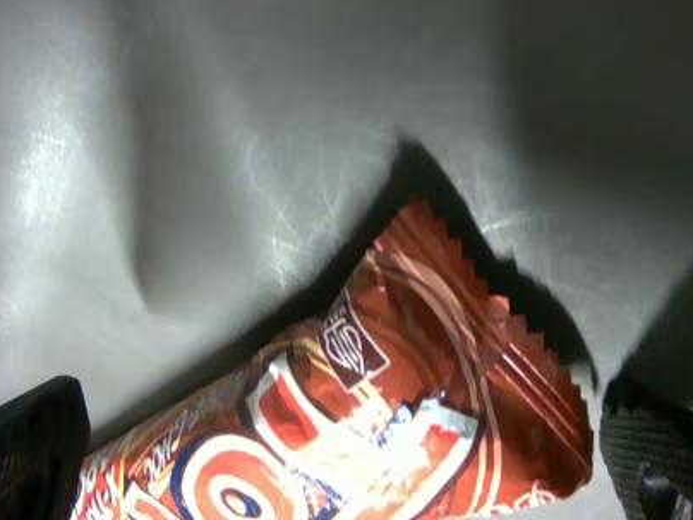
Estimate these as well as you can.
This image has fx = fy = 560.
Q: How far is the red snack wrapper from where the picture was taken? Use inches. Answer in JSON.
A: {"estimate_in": 3.0}
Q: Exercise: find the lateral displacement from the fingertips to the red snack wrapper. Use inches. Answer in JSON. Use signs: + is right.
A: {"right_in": 0.4}
